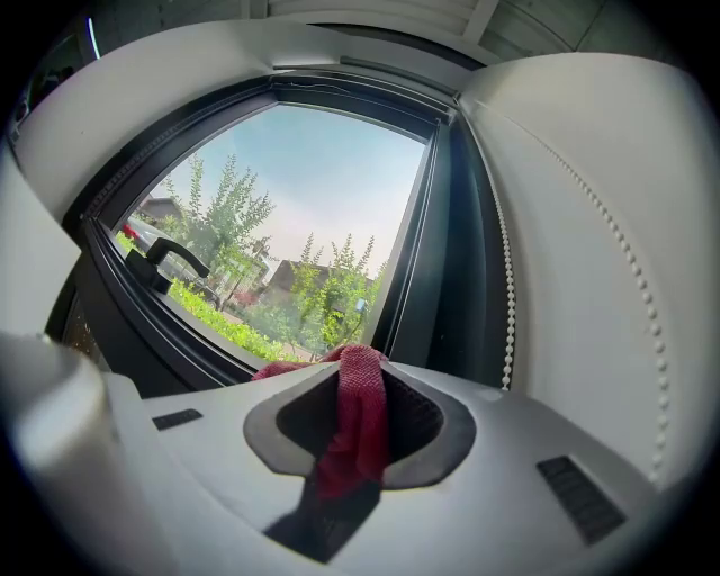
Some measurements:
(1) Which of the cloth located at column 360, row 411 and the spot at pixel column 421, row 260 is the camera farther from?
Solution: The spot at pixel column 421, row 260.
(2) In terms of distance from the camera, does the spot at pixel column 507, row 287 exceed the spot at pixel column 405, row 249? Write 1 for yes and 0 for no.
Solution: 0
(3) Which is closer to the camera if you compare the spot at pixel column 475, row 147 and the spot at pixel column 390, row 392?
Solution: The spot at pixel column 390, row 392.
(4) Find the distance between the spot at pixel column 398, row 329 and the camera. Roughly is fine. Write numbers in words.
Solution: One hundred twenty-seven millimetres.
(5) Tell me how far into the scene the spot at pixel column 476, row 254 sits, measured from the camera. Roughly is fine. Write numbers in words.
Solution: One hundred thirty-four millimetres.
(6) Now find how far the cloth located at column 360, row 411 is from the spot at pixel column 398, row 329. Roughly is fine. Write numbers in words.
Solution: Sixty-seven millimetres.
